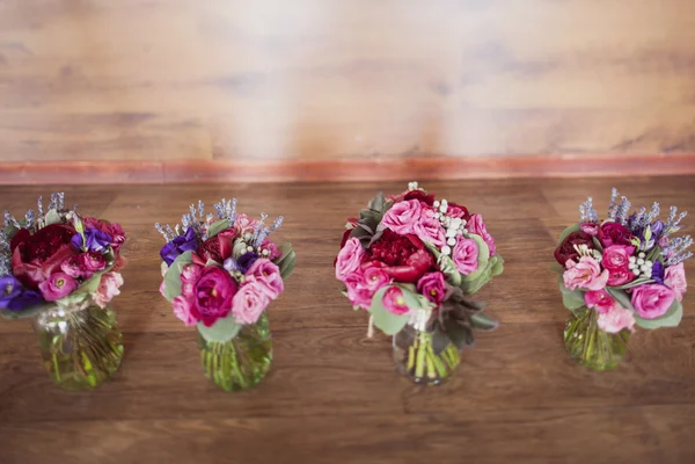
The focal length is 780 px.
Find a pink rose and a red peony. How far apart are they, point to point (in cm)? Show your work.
Pink rose: pixel (249, 303), depth ≈ 109.7 cm
Red peony: pixel (41, 253), depth ≈ 113.2 cm
Gap across the image ≈ 31.5 cm
Depth gap = 113.2 - 109.7 = 3.5 cm
Straight-line distance = sqrt(gap across the image^2 + depth gap^2) = sqrt(31.5^2 + 3.5^2) = 31.7 cm
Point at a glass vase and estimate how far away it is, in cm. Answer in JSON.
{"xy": [79, 343], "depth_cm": 123.3}
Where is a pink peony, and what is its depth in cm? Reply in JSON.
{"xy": [213, 295], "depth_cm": 108.3}
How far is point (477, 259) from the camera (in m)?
1.14
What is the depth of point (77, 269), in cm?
113.6
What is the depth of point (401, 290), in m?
1.08
